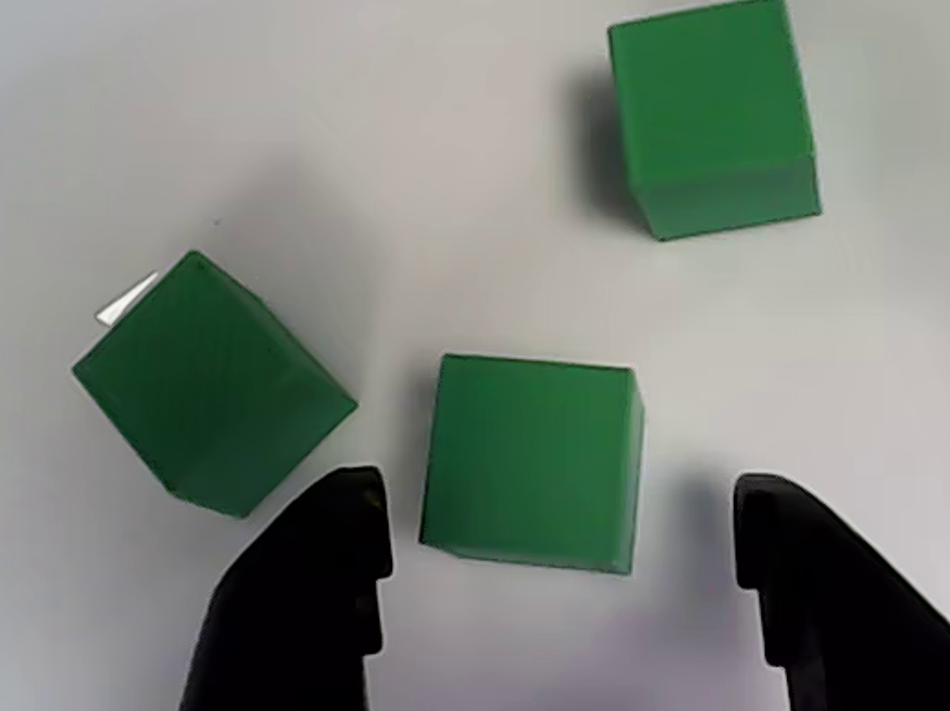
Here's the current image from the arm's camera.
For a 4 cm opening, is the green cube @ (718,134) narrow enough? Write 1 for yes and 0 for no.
1
